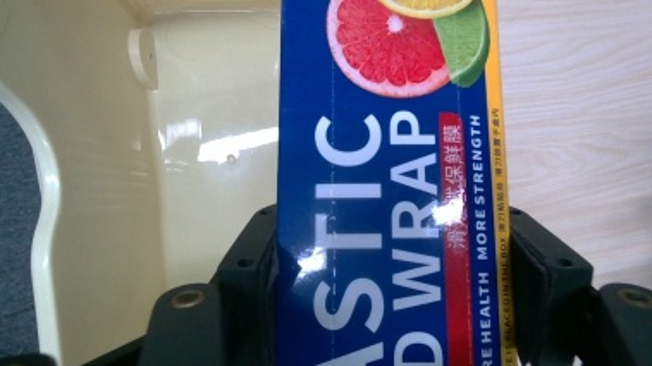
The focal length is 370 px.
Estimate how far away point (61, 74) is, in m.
0.23
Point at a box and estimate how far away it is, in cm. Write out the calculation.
Location: (396, 315)
Endpoints: (279, 206), (506, 206)
Size in the image = 506 - 279 = 227 px
Physical size ≈ 5.2 cm
Distance from the camera = focal length × physical size / size in the image = 370 × 5.2 / 227 = 8.5 cm
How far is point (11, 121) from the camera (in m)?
0.90
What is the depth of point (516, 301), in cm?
8.2
